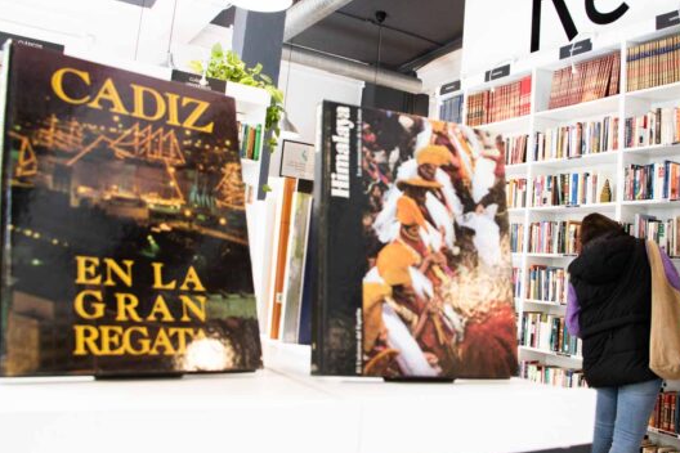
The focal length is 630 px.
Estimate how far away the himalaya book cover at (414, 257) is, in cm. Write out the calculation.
Endpoints: (414, 115), (414, 379)
Physical size ≈ 30.8 cm
Apparent size = 379 − 115 = 264 px
Distance from the camera = focal length × physical size / apparent size = 630 × 30.8 / 264 = 73.5 cm
